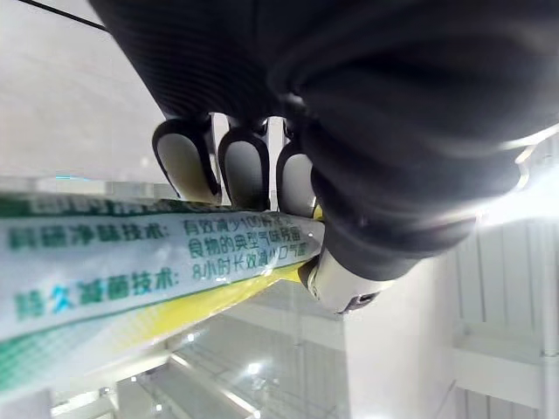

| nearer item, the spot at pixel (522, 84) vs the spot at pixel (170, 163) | the spot at pixel (522, 84) |
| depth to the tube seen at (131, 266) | 4.9 centimetres |
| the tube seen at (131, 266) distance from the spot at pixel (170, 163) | 5.2 centimetres |
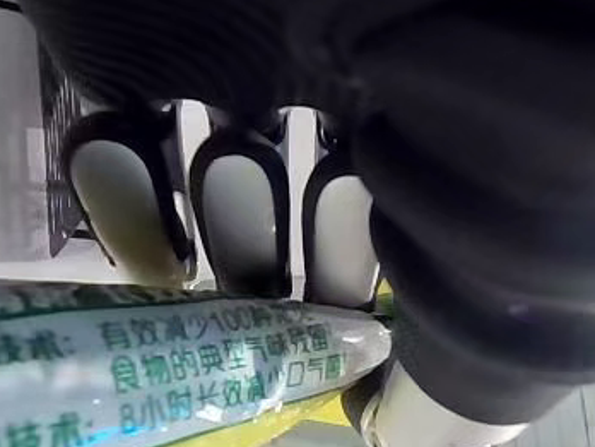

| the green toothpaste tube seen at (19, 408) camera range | 5.5 centimetres |
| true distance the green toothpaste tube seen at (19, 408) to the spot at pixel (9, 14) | 90.9 centimetres |
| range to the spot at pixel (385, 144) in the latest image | 7.5 centimetres |
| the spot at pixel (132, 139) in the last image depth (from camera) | 9.0 centimetres |
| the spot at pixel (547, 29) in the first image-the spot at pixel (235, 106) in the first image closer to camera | the spot at pixel (547, 29) in the first image |
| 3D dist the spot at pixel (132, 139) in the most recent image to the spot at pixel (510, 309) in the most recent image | 6.5 centimetres |
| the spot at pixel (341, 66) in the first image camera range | 5.8 centimetres |
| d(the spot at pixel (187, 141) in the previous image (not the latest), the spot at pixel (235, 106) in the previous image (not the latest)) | 1.9 centimetres |
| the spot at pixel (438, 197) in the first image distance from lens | 6.7 centimetres |
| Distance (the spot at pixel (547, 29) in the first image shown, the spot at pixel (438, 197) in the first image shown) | 3.6 centimetres |
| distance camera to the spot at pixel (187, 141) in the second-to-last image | 8.6 centimetres |
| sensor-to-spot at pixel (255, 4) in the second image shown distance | 7.5 centimetres |
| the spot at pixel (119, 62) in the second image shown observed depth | 8.3 centimetres |
